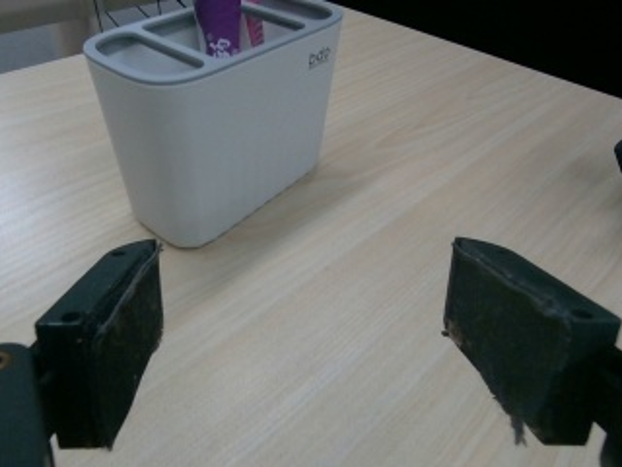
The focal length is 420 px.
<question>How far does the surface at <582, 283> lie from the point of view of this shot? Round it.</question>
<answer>0.28 m.</answer>
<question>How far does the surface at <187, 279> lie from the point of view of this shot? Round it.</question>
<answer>0.24 m.</answer>
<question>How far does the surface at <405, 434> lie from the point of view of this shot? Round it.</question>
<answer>0.20 m.</answer>
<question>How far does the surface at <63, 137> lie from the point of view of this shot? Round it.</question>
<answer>0.34 m.</answer>
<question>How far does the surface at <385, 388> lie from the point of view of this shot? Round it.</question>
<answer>0.21 m.</answer>
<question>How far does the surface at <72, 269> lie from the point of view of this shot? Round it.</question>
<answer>0.24 m.</answer>
